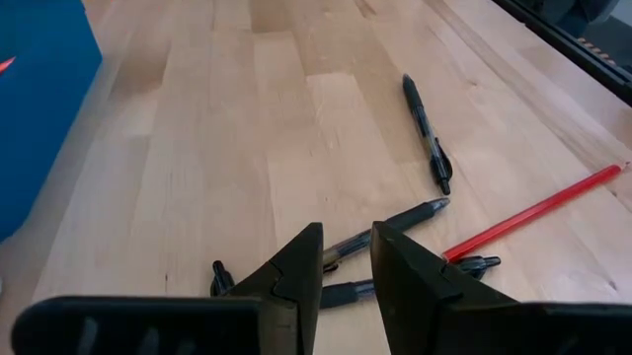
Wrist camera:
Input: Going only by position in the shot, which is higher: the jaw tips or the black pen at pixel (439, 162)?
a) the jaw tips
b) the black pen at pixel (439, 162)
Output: b) the black pen at pixel (439, 162)
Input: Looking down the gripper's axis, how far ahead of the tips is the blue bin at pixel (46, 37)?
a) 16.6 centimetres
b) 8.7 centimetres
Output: a) 16.6 centimetres
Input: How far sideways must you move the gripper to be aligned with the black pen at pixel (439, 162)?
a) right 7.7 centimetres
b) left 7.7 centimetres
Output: a) right 7.7 centimetres
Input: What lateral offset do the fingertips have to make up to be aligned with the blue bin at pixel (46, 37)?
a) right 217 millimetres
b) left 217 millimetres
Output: b) left 217 millimetres
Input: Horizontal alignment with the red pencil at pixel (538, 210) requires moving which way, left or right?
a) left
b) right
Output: b) right
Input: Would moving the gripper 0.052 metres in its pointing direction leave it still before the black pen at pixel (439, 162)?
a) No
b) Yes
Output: b) Yes
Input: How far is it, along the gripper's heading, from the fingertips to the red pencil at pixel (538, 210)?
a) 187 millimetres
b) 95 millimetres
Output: b) 95 millimetres
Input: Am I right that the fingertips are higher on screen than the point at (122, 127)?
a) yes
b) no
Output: b) no
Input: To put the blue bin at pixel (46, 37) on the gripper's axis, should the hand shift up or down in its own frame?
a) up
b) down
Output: a) up
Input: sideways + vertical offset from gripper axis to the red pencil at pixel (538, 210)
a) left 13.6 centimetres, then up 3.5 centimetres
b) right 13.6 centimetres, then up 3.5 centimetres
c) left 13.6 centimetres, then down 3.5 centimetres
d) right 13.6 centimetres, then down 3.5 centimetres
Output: d) right 13.6 centimetres, then down 3.5 centimetres
